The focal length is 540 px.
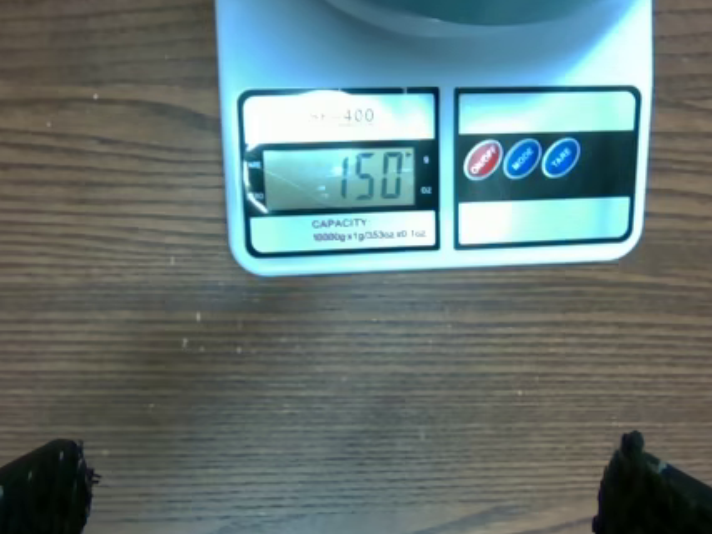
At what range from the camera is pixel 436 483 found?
212 mm

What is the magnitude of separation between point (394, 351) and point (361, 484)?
5.4 centimetres

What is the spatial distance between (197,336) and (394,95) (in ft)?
0.366

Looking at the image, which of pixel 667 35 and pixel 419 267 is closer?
pixel 419 267

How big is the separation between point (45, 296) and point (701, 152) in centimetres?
26.0

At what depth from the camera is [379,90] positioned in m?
0.184

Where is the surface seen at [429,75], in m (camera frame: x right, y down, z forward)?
(0.025, -0.065, 0.185)

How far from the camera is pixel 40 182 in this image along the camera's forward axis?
194mm

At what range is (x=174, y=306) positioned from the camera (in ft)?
0.657

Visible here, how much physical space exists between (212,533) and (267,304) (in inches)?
3.57

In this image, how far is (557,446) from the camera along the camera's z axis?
0.217 meters

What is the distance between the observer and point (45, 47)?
0.634ft

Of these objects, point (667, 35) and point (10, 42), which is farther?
point (667, 35)

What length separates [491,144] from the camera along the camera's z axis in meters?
0.191

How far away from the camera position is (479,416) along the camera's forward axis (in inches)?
8.40

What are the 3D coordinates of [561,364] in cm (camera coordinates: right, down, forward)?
(8.2, 3.9, 21.6)

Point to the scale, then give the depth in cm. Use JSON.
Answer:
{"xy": [436, 164], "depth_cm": 19.0}
